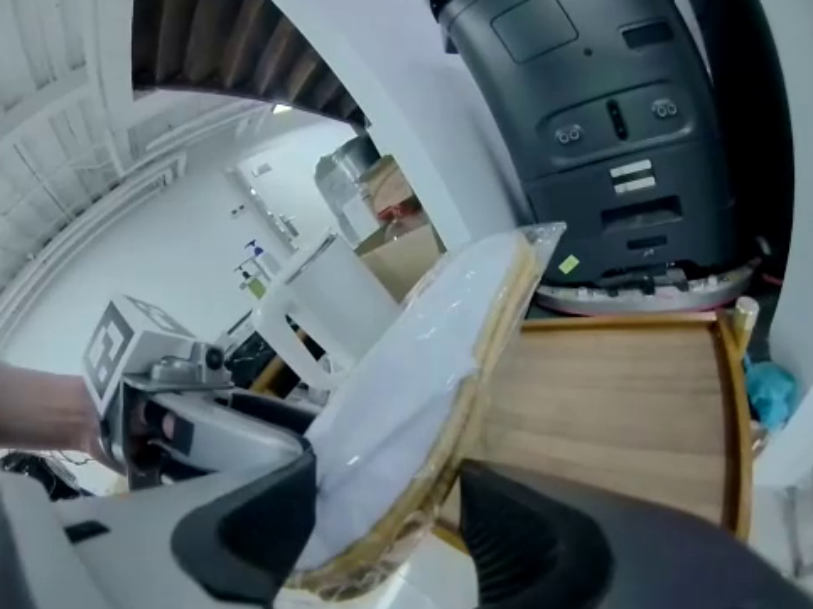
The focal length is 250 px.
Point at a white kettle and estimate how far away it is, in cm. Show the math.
Position in the image: (323, 287)
Opposite edges: (280, 356), (367, 268)
Span in the image = sqrt((367 - 280)^2 + (356 - 268)^2) = 124 px
Real span: about 16.5 cm
Distance = focal length * real span / span in the image = 250 * 16.5 / 124 = 33.3 cm
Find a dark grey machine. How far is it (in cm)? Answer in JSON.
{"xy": [592, 159], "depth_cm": 41.6}
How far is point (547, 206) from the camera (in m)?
0.571
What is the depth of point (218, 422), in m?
0.111
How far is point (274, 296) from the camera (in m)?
0.295
